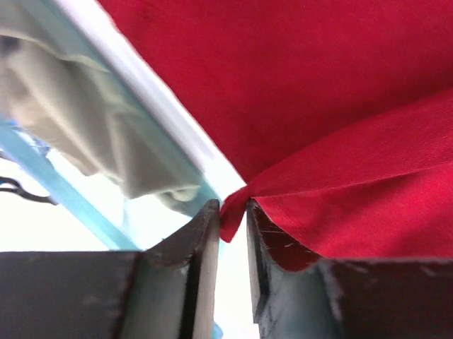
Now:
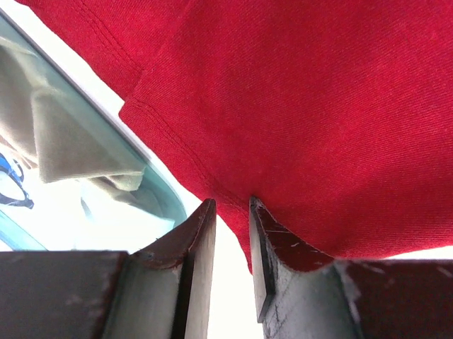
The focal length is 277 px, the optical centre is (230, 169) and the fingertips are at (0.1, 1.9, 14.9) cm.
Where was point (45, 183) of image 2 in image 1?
[130, 198]
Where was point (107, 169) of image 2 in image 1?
[173, 184]
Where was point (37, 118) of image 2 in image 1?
[116, 135]
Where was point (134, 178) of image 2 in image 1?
[192, 191]
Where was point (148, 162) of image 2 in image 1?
[203, 175]
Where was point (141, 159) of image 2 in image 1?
[197, 173]
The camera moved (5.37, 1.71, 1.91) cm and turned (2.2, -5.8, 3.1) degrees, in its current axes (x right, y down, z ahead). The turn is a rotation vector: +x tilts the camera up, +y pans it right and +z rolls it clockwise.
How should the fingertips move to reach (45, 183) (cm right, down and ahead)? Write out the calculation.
In image 1: (130, 198)
Lens distortion: small
Corrected for the turn = (130, 198) rotated by (-2.2, 5.8, -3.1) degrees = (162, 212)
Parallax in x = 162 - 45 = 117 px
Pixels from centre = 162 - 230 = -68 px
Depth = (focal length * move right - pixels from centre * move ahead) / parallax = (277 * 5.37 - (-68) * 1.91) / 117 = (1487.49 - (-129.88)) / 117 = 1617.37 / 117 = 13.8 cm
Right of the camera = (x - centre x) * depth / focal length = (45 - 230) * 13.8 / 277 = -9.2 cm
Down from the camera = (y - centre y) * depth / focal length = (183 - 169) * 13.8 / 277 = 0.7 cm
Offset = (right, down, depth) - fingertips = (-9.2, 0.7, 13.8) - (0.1, 1.9, 14.9) = (-9.3, -1.2, -1.1) cm
Between the fingers? no
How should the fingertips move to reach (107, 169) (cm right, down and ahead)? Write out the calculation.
In image 1: (173, 184)
Lens distortion: small
Corrected for the turn = (173, 184) rotated by (-2.2, 5.8, -3.1) degrees = (203, 197)
Parallax in x = 203 - 107 = 96 px
Pixels from centre = 203 - 230 = -27 px
Depth = (focal length * move right - pixels from centre * move ahead) / parallax = (277 * 5.37 - (-27) * 1.91) / 96 = (1487.49 - (-51.57)) / 96 = 1539.06 / 96 = 16.0 cm
Right of the camera = (x - centre x) * depth / focal length = (107 - 230) * 16.0 / 277 = -7.1 cm
Down from the camera = (y - centre y) * depth / focal length = (169 - 169) * 16.0 / 277 = 0.0 cm
Offset = (right, down, depth) - fingertips = (-7.1, 0.0, 16.0) - (0.1, 1.9, 14.9) = (-7.2, -1.9, 1.1) cm
Between the fingers? no
